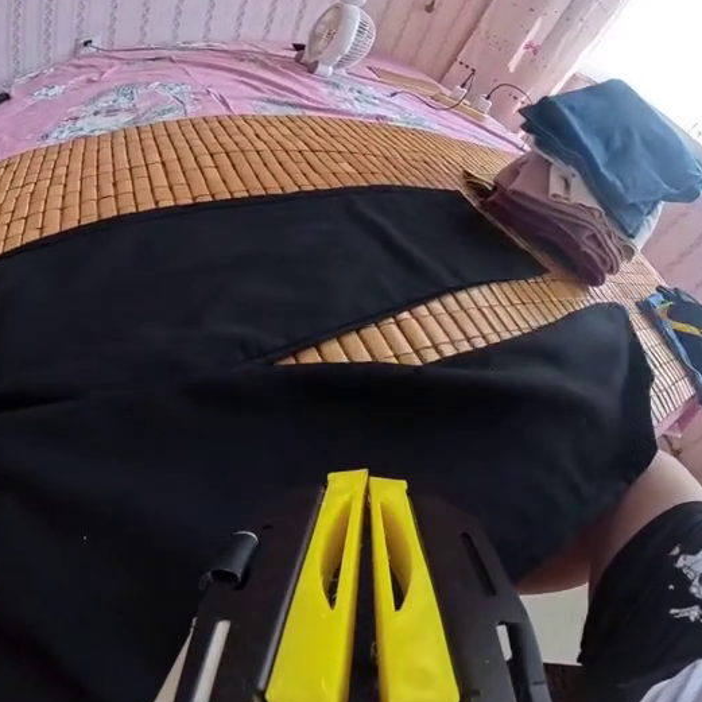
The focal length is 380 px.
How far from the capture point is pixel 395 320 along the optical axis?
0.401 meters

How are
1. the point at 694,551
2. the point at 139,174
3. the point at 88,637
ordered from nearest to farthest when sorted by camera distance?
the point at 88,637
the point at 694,551
the point at 139,174

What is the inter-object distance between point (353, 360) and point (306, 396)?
0.249ft

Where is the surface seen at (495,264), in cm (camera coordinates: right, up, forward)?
(20.3, 13.3, 53.5)

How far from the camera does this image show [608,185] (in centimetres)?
50.3

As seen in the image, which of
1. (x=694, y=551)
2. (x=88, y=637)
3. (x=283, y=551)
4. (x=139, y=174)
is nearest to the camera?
(x=283, y=551)

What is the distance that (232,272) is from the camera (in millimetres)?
381

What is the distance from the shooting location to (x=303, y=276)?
40.3 centimetres

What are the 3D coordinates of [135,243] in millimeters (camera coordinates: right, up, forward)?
(-229, 130, 381)

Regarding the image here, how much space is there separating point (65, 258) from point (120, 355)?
0.549ft

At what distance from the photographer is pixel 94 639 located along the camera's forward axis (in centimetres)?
15.0

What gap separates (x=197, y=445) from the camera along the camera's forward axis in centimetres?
24.8

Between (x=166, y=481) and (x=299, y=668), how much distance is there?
0.209 m

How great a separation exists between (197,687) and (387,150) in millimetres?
819

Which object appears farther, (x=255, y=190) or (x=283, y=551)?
(x=255, y=190)

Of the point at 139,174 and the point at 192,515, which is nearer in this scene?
the point at 192,515

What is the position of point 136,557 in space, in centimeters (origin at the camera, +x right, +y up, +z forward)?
(-13.7, -11.6, 18.9)

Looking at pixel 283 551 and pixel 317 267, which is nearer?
pixel 283 551

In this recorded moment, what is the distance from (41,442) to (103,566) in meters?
0.103

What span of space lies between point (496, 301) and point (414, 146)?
0.487 metres

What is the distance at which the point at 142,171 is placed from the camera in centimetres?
48.5

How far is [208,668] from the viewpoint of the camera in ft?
0.165

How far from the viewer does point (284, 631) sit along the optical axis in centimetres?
6.0
